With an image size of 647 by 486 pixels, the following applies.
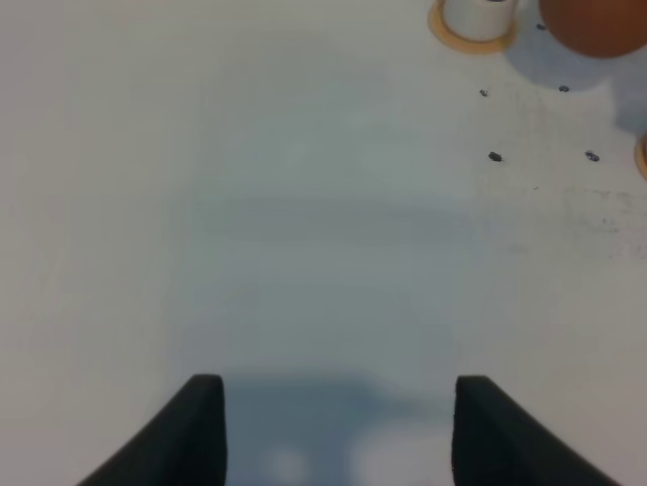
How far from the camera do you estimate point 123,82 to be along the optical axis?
0.429 m

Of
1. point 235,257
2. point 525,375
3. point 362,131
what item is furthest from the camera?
point 362,131

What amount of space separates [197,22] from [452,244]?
26.2 centimetres

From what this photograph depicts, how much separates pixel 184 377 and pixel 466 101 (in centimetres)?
27.3

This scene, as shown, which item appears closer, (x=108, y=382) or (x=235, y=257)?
(x=108, y=382)

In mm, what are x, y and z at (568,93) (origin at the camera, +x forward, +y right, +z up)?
(453, 175, 112)

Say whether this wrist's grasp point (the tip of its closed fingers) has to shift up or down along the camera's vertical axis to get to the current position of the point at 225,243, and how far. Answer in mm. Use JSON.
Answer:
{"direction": "up", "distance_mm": 32}

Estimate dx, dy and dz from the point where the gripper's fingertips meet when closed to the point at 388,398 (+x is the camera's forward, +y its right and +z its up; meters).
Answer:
(0.192, 0.027, -0.048)

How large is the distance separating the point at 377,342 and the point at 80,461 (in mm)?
156

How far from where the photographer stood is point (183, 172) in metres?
0.388

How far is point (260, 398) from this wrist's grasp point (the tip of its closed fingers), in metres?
0.197

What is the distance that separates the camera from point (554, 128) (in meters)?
0.433

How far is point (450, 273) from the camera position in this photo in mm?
360

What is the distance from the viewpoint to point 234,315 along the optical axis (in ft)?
1.101

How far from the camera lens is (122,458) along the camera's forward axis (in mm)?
88

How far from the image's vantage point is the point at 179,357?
1.052 ft

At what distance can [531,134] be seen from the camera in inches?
16.84

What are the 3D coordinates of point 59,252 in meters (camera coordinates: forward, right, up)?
(0.350, -0.153, -0.003)

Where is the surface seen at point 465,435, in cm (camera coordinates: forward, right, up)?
(11.3, 2.5, -3.5)

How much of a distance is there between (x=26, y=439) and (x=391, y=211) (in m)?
0.233

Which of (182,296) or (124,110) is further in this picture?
(124,110)

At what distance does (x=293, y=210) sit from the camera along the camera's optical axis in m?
0.378

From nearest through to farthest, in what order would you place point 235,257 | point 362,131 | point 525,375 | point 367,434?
point 367,434 < point 525,375 < point 235,257 < point 362,131

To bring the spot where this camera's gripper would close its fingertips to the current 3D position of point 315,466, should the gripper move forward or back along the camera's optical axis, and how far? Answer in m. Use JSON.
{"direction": "forward", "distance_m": 0.171}

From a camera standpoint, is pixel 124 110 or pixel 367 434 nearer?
pixel 367 434

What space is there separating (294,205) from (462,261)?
0.353ft

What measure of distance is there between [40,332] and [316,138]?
0.205m
